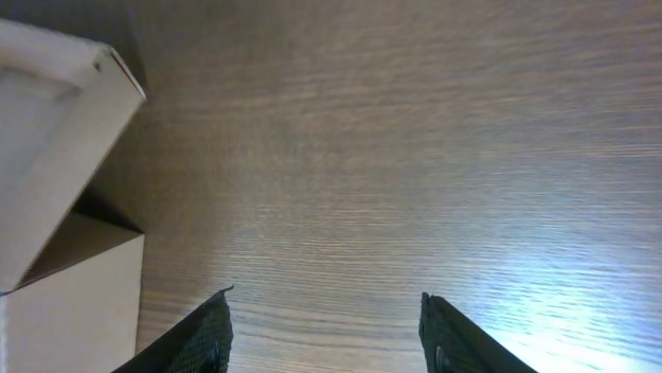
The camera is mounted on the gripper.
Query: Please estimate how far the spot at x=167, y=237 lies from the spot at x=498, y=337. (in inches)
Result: Approx. 10 inches.
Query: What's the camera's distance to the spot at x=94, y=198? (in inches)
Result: Approx. 11 inches.
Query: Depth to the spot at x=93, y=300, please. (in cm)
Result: Approx. 23 centimeters.
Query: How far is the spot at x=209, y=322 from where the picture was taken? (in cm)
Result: Approx. 8 centimeters.
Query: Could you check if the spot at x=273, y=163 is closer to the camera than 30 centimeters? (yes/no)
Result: Yes.
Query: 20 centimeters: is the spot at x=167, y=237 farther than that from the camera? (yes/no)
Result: Yes.
